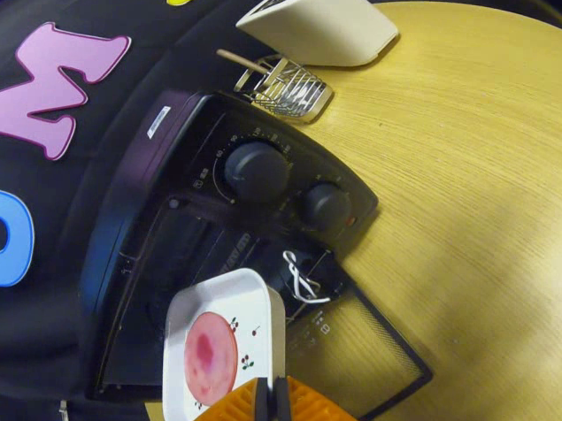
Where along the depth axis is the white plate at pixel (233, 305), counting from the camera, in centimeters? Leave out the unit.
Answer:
18
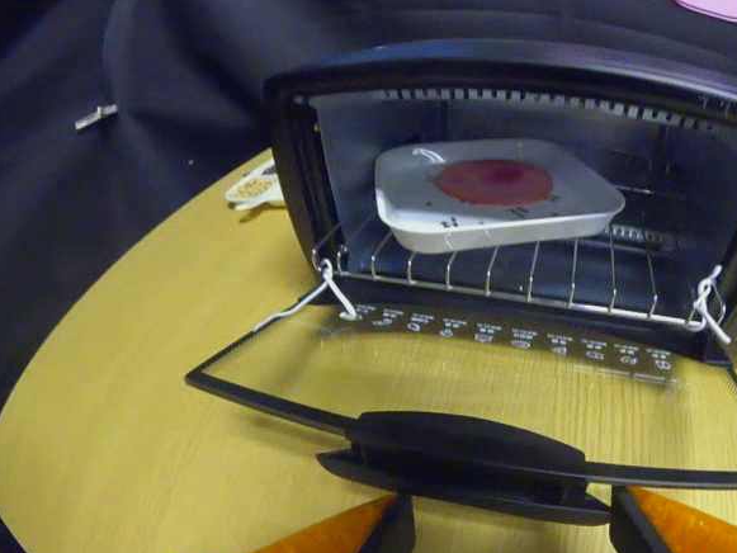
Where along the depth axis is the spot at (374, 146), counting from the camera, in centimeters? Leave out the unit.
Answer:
30
